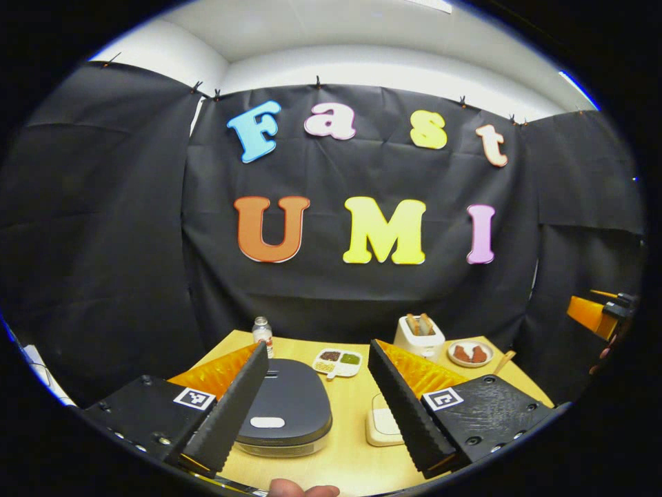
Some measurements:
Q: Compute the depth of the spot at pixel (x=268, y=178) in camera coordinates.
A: 88.4 centimetres from the camera.
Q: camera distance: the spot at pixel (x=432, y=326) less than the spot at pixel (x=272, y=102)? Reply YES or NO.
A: YES
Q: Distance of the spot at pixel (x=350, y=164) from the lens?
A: About 88.4 centimetres.
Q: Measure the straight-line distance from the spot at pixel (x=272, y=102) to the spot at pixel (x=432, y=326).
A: roughly 127.2 centimetres
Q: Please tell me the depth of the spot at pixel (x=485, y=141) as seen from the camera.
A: Its depth is about 91.4 centimetres.
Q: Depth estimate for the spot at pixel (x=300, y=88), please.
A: Maybe 85.5 centimetres.
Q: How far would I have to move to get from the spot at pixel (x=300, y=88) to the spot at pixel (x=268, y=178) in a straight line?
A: Approximately 61.8 centimetres.
